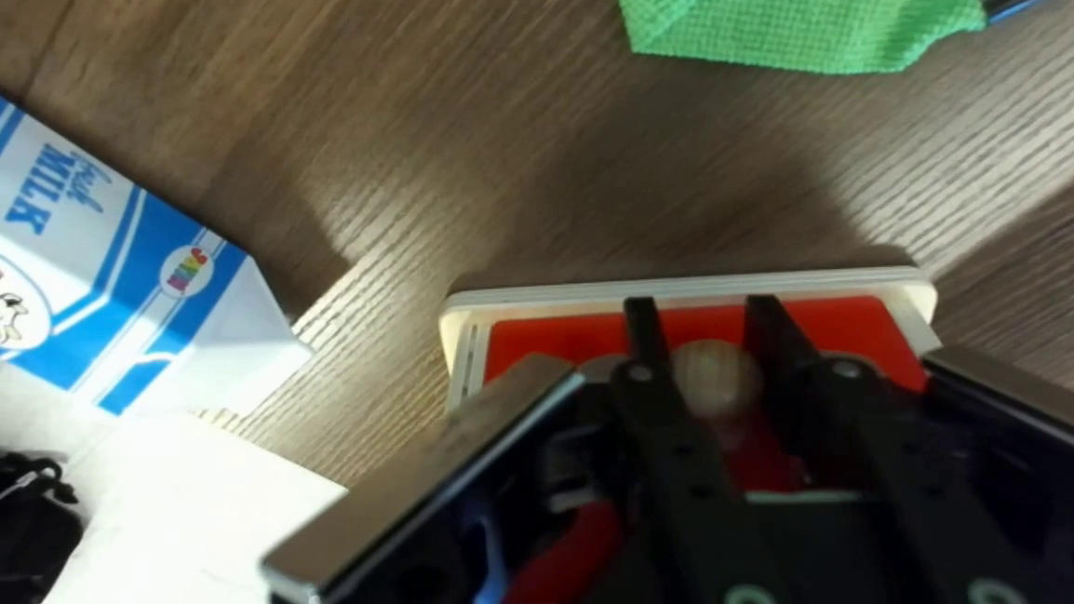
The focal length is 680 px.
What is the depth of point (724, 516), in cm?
8.2
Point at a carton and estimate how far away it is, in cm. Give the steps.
Location: (140, 279)
Edges: (53, 386), (169, 205)
Size in pixels = √((169 − 53)² + (386 − 205)²) = 215 px
Real size ≈ 5.4 cm
Depth = focal length × real size ÷ size in pixels = 680 × 5.4 ÷ 215 = 17.1 cm
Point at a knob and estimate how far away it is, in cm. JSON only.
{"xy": [715, 380], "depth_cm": 15.2}
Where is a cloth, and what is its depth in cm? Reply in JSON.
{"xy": [801, 18], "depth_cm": 16.2}
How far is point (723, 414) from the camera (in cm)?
15.0
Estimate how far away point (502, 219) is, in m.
0.200
